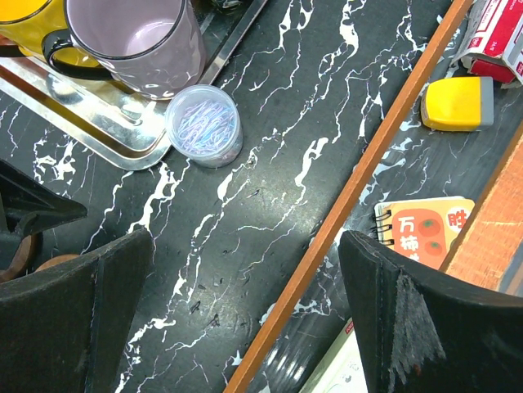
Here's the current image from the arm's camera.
[request] If this photo were flipped top to bottom, which half would the purple-grey mug at (126, 37) appear in, right or left?
(A) right
(B) left
[reply] (B)
[request] Would cropping away the right half of the photo leave the purple-grey mug at (126, 37) in it?
(A) yes
(B) no
[reply] (A)
